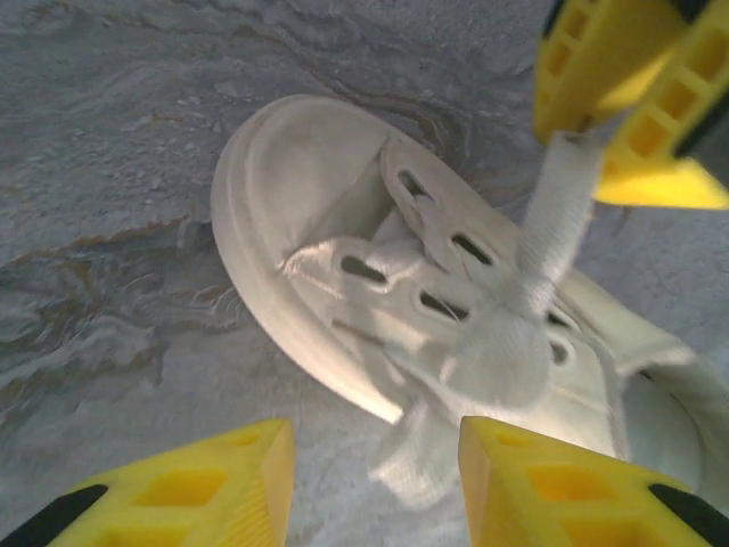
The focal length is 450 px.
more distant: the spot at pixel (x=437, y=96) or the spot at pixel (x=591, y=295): The spot at pixel (x=437, y=96).
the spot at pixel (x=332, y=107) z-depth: 17.0 centimetres.
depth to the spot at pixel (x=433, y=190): 16.8 centimetres.
